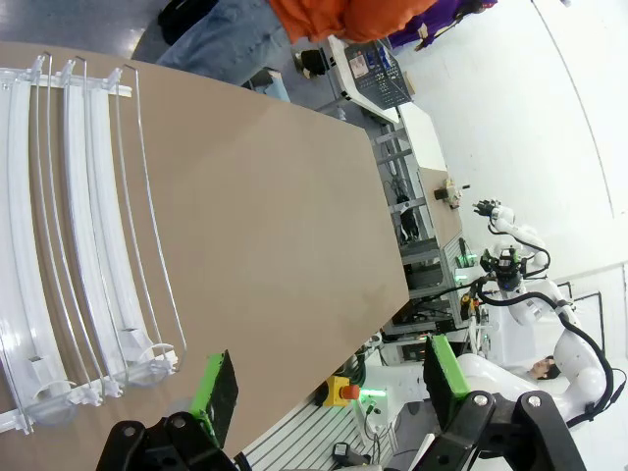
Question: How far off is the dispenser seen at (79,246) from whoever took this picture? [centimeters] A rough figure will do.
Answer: I'd estimate 33cm.

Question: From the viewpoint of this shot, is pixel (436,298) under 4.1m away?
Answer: yes

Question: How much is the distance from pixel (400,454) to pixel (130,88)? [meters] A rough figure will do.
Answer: roughly 1.56m

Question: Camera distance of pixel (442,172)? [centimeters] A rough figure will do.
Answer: The depth is 284cm.

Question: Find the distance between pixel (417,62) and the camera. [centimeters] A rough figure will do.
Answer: About 394cm from the camera.

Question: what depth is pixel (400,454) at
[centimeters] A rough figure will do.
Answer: 130cm, roughly.

